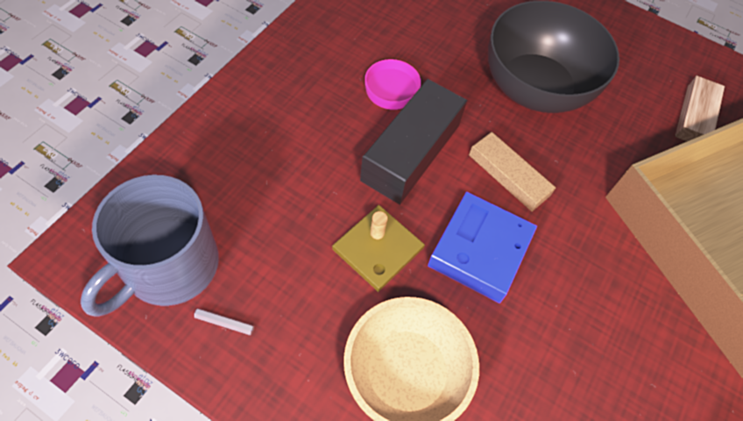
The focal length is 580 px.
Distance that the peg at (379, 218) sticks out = 0.028 m
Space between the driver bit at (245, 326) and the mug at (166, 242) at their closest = 0.013 m
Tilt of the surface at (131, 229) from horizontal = 90°
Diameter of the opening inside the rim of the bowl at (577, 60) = 0.132 m
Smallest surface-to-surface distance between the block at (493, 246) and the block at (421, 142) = 0.049 m
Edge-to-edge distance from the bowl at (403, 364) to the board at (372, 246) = 0.029 m
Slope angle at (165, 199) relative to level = 90°
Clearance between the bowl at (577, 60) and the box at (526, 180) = 0.045 m
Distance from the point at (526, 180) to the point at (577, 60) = 0.185 m
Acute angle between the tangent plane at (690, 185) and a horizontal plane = 0°
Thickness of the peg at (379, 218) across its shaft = 0.013 m
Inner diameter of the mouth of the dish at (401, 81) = 0.058 m
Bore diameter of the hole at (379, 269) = 0.011 m
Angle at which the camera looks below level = 60°
